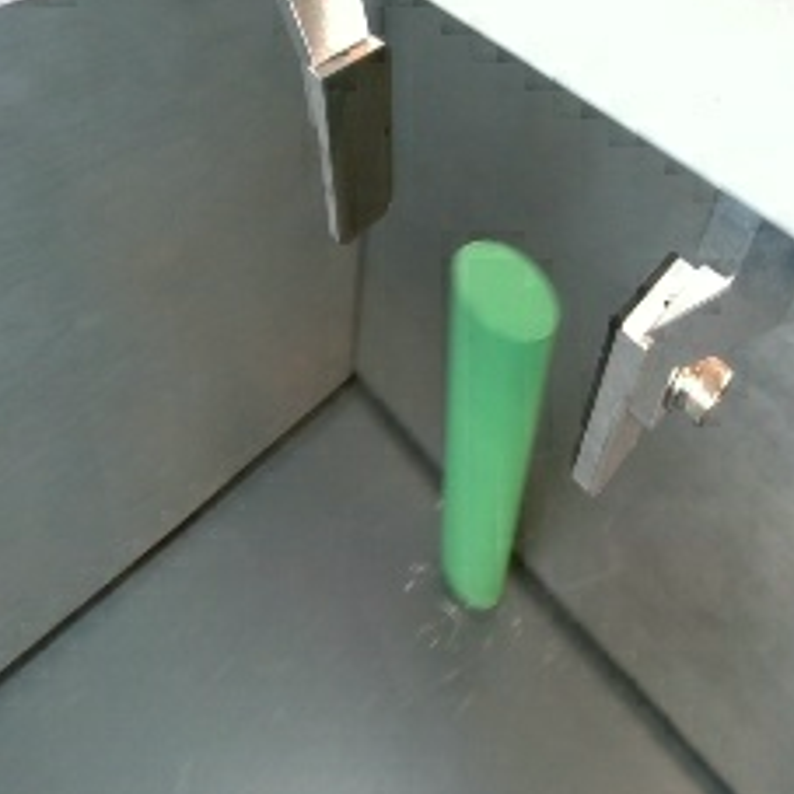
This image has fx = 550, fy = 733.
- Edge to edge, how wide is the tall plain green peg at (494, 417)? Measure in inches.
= 1.5
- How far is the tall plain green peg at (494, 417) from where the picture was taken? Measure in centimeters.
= 20.2
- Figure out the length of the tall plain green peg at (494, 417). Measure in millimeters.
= 153
